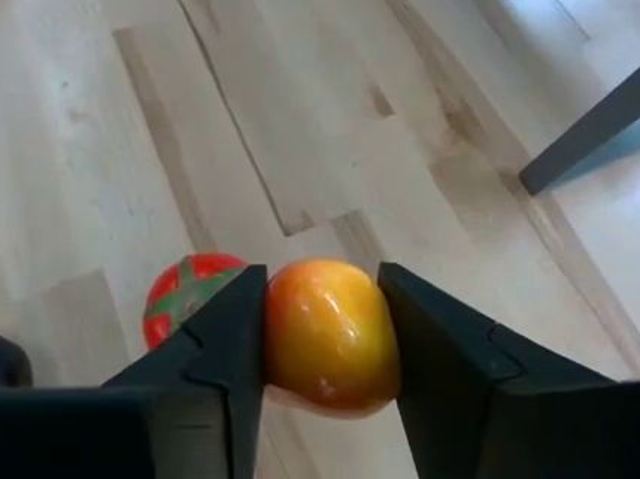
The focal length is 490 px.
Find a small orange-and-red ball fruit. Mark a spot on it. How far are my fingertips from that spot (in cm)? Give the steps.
Where the fingertips would meet: pixel (334, 291), depth ≈ 10.9 cm
Small orange-and-red ball fruit: pixel (330, 349), depth ≈ 8.4 cm
Forward = object depth − fingertip depth = 8.4 − 10.9 = -2.5 cm
Right of the fingertips ≈ -0.3 cm
Down from the fingertips ≈ 0.6 cm
Straight-line distance = √(forward² + right² + down²) = √((-2.5)² + (-0.3)² + 0.6²) = 2.6 cm
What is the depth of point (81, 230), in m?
0.24
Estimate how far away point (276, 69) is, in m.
0.28
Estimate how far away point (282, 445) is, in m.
0.21
